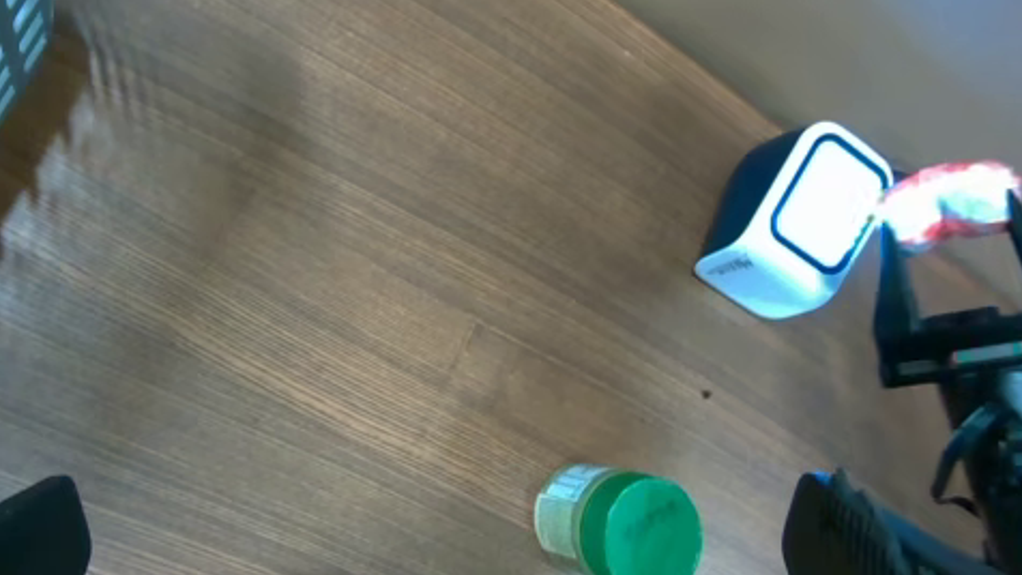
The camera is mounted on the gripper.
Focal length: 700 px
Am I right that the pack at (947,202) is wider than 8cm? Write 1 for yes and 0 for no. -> 0
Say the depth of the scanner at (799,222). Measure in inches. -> 18.7in
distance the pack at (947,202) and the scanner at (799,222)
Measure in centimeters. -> 10.3cm
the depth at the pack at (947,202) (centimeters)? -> 37.8cm
